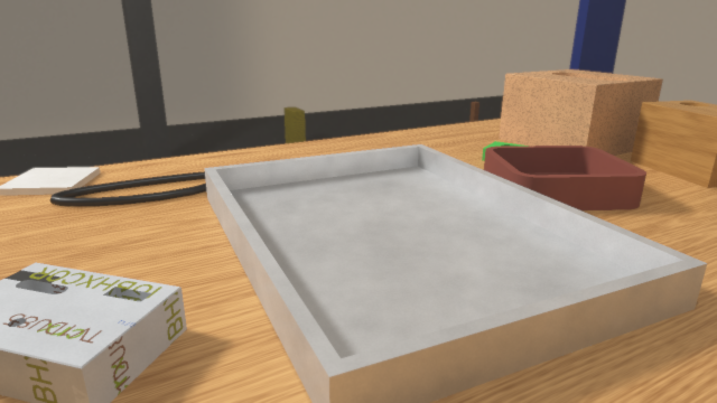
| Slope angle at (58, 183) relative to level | 2 degrees |
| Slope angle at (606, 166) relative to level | 90 degrees |
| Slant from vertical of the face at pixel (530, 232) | 90 degrees |
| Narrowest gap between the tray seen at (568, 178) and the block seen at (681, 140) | 7.5 centimeters |
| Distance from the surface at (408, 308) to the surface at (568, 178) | 20.0 centimeters |
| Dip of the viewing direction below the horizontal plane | 20 degrees |
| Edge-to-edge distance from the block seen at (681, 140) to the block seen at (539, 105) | 2.2 centimeters |
